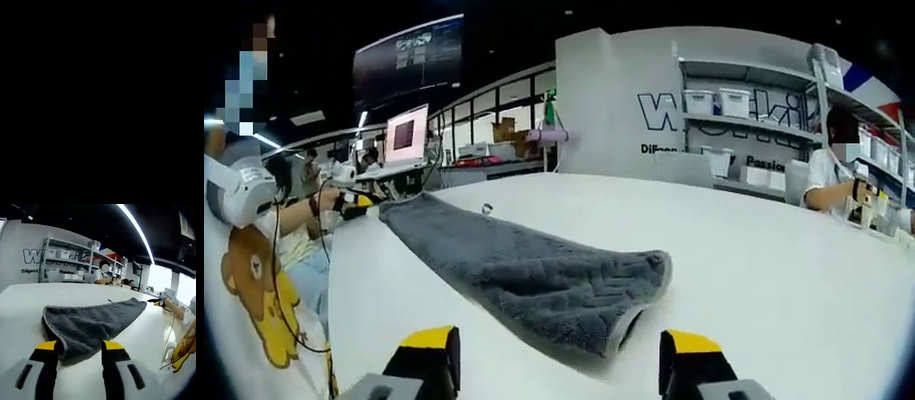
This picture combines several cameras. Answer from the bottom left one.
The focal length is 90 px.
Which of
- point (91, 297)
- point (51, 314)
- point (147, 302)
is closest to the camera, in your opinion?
point (51, 314)

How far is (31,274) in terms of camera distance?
1.807m

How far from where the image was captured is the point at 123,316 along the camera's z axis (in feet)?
1.098

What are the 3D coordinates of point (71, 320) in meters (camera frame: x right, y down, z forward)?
(-0.071, 0.051, 0.220)

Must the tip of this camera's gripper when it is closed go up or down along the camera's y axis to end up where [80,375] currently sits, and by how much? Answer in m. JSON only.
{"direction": "down", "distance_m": 0.074}

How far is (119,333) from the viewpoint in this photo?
24.3 centimetres

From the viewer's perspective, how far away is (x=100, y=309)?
14.39 inches

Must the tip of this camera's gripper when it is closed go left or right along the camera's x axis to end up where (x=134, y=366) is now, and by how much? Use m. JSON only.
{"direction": "right", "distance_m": 0.059}

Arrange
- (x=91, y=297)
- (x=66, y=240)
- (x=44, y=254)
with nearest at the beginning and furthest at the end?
(x=91, y=297)
(x=44, y=254)
(x=66, y=240)

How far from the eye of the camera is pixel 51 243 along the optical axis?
1.788m

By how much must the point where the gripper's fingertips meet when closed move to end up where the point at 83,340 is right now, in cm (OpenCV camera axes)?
(-0.4, 2.7, 4.1)

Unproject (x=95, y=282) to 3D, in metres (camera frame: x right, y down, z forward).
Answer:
(-0.062, -0.433, 1.857)

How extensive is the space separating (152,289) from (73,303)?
13.942 ft

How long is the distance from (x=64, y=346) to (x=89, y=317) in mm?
154

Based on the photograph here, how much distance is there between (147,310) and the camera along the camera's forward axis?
21.58 inches

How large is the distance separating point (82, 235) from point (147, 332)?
11.885ft

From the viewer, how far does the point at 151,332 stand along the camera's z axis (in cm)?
27.9

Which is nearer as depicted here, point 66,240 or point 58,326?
point 58,326

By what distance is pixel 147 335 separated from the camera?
254 millimetres

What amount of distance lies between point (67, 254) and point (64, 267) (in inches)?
29.94

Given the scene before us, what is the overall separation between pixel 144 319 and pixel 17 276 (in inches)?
106.75

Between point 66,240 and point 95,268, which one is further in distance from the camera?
point 95,268

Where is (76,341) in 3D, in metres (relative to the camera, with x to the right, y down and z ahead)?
(-0.038, 0.077, 0.150)

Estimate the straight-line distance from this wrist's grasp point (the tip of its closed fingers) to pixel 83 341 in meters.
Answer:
0.047

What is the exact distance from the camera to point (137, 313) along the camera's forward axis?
41.5cm

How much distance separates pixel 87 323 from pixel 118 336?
104 millimetres

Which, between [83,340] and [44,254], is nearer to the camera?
[83,340]
